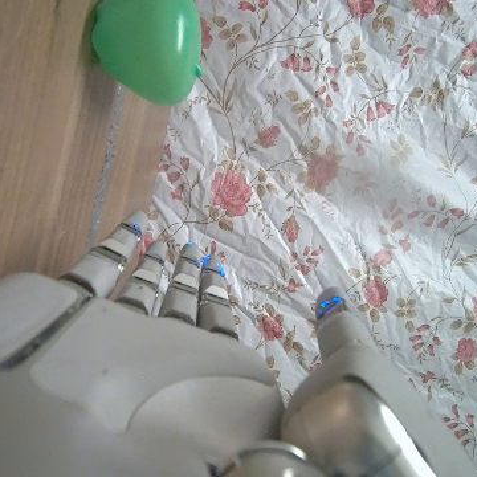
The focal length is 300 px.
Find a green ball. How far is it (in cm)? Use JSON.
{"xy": [147, 31], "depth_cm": 18.6}
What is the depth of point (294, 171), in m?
0.552
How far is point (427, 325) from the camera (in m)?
0.566
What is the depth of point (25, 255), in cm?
17.8
